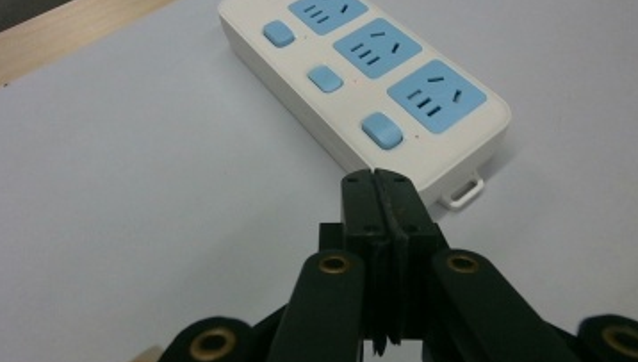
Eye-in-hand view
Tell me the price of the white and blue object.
Can't tell from the photo.

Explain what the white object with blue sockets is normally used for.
It is used to supply electricity to several plugged-in devices from one outlet.

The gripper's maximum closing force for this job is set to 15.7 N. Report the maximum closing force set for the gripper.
The maximum closing force is set to 15.7 N.

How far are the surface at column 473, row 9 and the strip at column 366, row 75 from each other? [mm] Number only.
121

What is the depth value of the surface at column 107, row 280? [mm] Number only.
180

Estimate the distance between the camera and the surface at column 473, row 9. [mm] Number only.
251

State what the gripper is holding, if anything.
Nothing; its jaws are closed and empty.

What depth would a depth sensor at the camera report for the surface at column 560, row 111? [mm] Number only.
203

